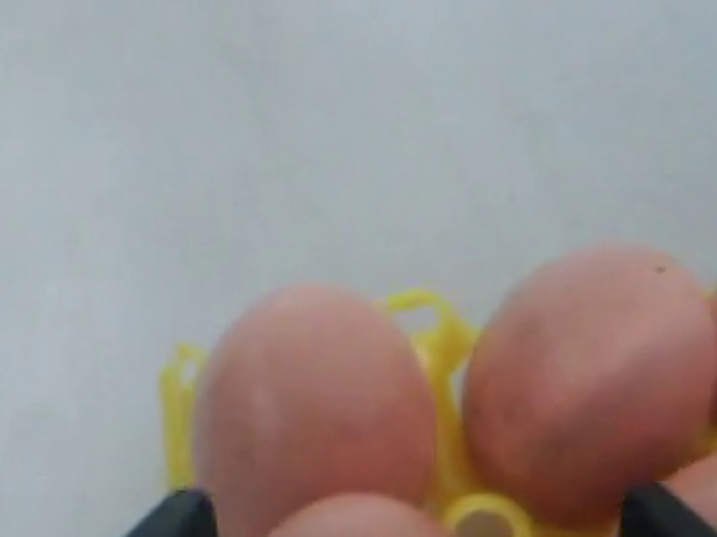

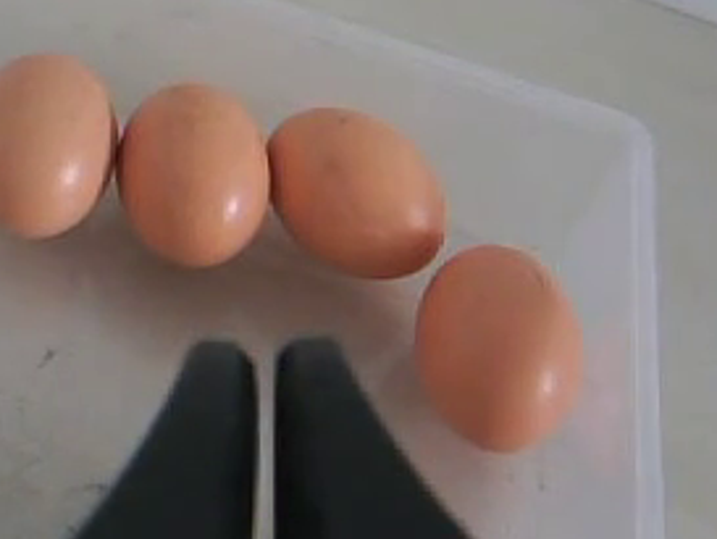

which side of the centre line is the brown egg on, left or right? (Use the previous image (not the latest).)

Right

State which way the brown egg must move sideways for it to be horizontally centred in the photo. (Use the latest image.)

Left

